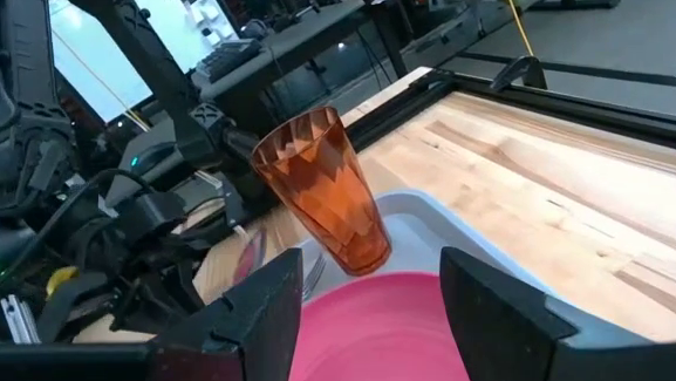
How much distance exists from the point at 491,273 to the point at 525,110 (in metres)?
0.472

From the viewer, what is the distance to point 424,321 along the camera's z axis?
0.301m

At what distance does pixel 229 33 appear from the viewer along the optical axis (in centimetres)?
299.9

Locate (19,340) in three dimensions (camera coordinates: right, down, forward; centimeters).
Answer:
(-43.8, 20.6, 51.6)

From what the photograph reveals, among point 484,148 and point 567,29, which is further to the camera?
point 567,29

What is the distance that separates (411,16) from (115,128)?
266.2 centimetres

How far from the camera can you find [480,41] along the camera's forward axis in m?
3.197

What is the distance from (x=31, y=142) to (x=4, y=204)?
0.191 feet

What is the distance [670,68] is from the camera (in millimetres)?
1793

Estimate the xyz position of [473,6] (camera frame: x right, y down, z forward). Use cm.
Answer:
(120.2, -162.5, 335.7)

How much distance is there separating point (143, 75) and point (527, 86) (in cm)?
51.6

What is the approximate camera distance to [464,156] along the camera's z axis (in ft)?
1.568

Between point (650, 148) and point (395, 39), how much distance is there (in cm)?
259.6

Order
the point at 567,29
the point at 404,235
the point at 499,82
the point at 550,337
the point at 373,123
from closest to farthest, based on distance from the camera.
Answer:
1. the point at 550,337
2. the point at 404,235
3. the point at 499,82
4. the point at 373,123
5. the point at 567,29

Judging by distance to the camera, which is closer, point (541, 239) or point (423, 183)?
point (541, 239)

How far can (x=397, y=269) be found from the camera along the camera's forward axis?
1.242 ft

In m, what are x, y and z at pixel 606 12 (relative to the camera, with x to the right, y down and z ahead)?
(1.810, -1.201, 2.546)

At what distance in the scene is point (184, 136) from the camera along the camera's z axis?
523 millimetres

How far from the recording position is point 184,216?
385mm

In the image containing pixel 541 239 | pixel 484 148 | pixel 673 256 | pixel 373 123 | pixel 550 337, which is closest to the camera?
pixel 550 337

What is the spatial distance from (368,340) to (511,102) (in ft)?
1.253

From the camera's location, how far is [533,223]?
34.6 cm

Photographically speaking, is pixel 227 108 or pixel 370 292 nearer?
pixel 370 292
